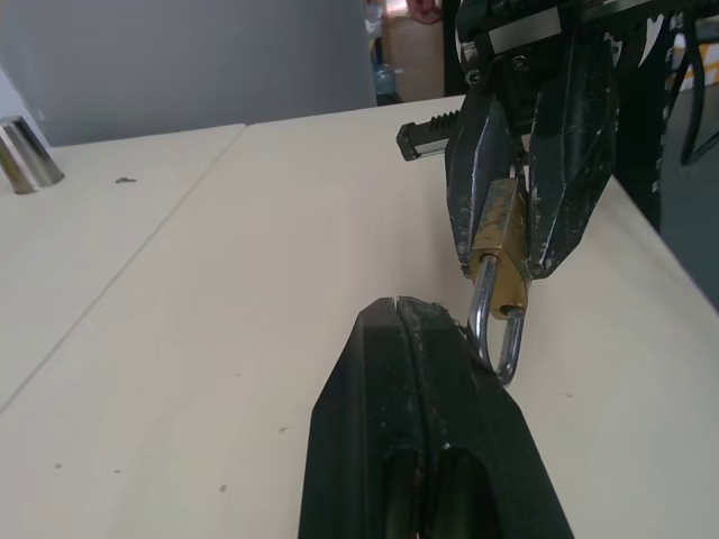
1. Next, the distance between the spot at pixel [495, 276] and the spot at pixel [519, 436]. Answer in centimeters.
Approximately 4.1 centimeters.
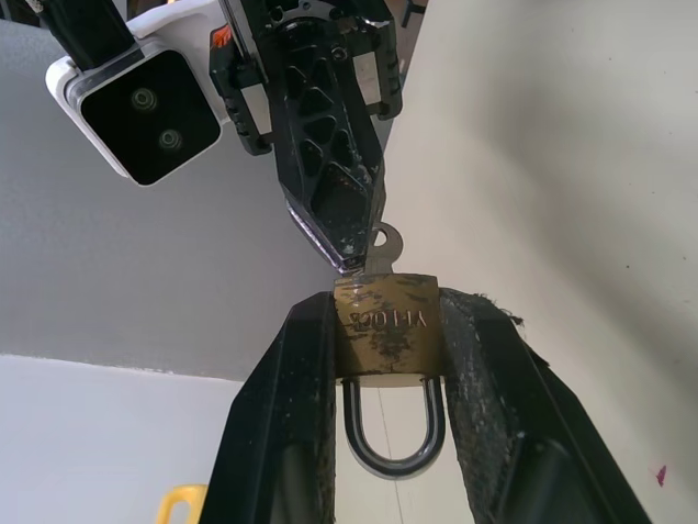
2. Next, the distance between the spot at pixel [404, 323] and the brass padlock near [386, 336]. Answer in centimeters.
Approximately 0.4 centimeters.
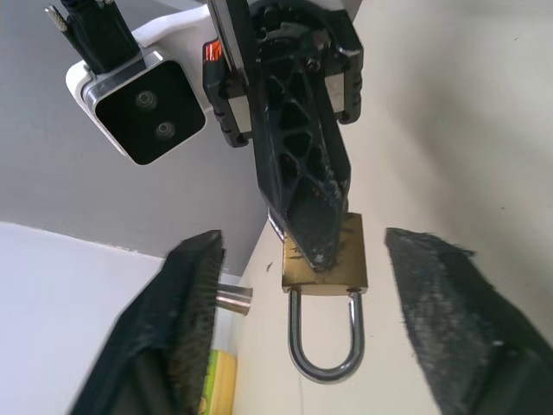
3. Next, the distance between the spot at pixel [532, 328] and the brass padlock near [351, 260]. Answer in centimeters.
Approximately 5.0 centimeters.
